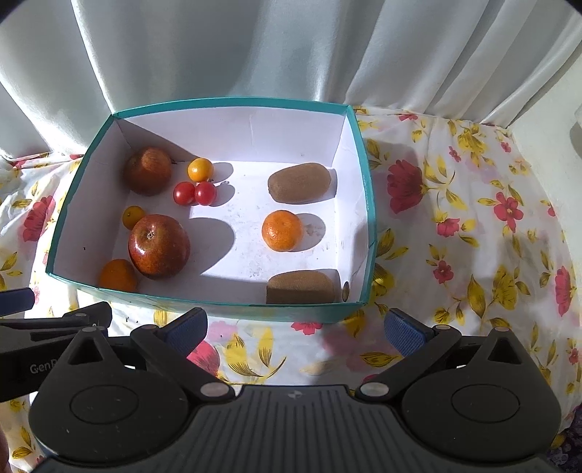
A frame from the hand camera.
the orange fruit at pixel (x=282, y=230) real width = 4.4 centimetres.
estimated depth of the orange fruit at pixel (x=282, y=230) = 28.1 centimetres.
